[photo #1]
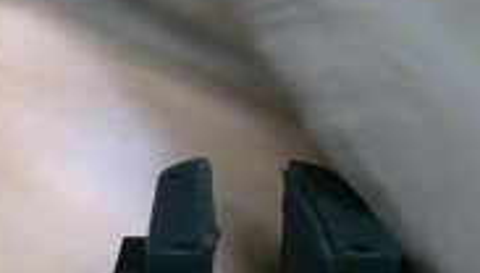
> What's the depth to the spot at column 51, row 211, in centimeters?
12.9 centimetres
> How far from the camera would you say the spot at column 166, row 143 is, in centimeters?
14.3 centimetres
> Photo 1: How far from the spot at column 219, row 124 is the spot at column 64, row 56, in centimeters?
4.8 centimetres
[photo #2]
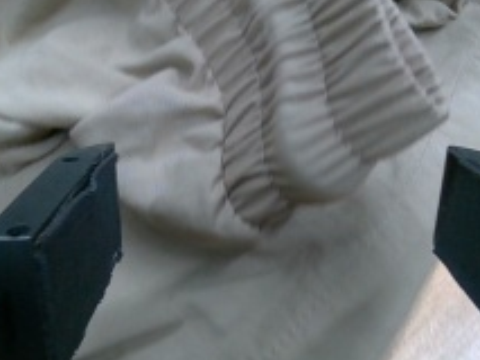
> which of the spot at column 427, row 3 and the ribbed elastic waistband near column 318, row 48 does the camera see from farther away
The spot at column 427, row 3
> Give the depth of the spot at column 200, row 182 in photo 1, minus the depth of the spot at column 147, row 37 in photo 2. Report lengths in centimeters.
-2.5 centimetres
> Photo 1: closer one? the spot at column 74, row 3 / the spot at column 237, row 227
The spot at column 237, row 227
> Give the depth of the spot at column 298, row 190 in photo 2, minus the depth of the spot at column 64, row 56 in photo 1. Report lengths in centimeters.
-5.0 centimetres
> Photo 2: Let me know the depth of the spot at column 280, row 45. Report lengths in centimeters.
10.3 centimetres
